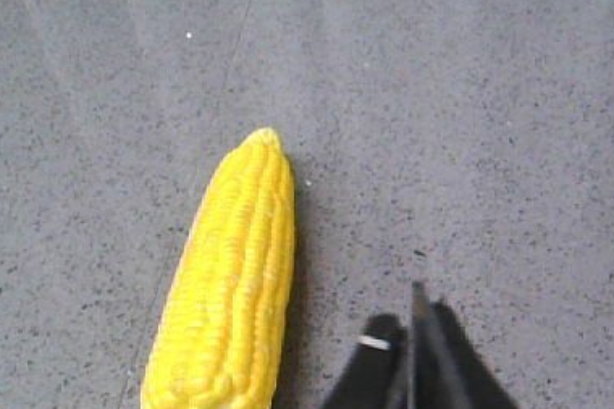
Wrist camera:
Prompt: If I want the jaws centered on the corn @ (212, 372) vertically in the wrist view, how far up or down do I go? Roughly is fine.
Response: down 10 centimeters

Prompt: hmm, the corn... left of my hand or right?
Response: left

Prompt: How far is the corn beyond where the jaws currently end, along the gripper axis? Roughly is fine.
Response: 13 centimeters

